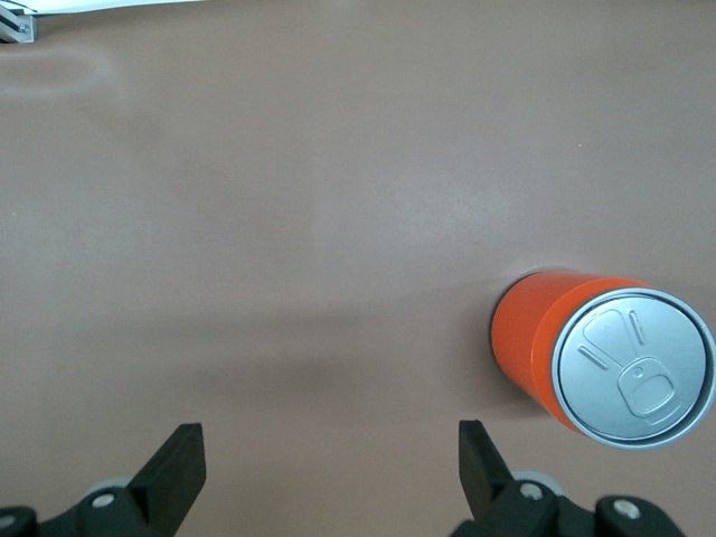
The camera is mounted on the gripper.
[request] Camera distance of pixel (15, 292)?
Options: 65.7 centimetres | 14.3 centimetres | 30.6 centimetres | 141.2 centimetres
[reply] 65.7 centimetres
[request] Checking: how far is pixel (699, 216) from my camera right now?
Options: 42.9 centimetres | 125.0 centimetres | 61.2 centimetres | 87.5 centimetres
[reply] 61.2 centimetres
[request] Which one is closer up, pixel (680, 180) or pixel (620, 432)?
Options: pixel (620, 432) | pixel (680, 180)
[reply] pixel (620, 432)
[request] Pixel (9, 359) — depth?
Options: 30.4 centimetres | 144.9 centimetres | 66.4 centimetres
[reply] 66.4 centimetres
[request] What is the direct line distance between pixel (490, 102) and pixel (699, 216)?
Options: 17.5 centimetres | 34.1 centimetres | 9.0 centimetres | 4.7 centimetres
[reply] 34.1 centimetres
